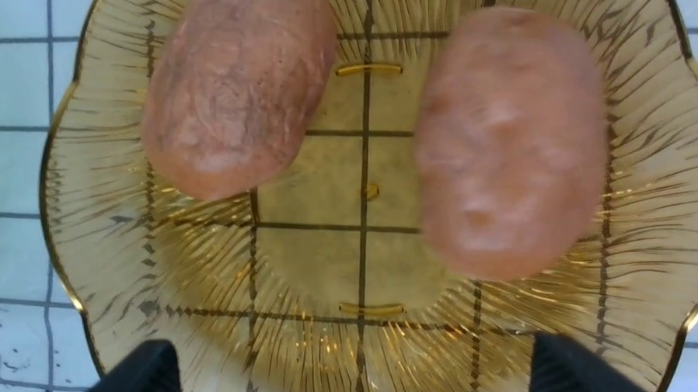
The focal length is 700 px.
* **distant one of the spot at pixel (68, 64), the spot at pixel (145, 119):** the spot at pixel (68, 64)
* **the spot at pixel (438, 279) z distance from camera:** 0.301m
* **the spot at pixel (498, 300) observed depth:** 0.297m
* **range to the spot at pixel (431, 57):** 0.296m
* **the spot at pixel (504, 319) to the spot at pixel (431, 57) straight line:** 0.114m
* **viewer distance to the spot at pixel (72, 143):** 0.290m
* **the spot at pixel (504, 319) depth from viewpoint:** 0.297m
